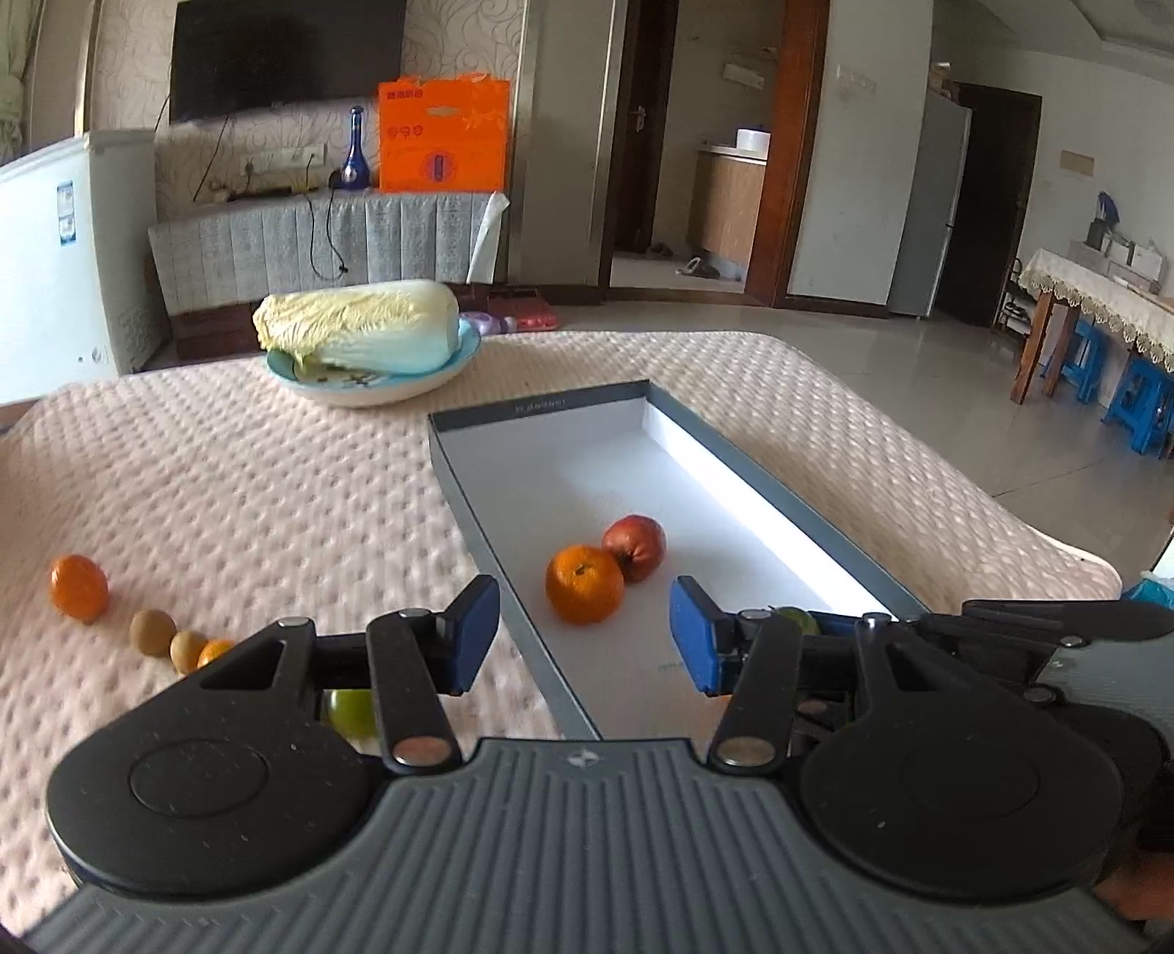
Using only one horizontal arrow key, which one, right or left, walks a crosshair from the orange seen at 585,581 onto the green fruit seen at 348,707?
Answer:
Left.
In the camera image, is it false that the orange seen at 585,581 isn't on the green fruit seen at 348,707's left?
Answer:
No.
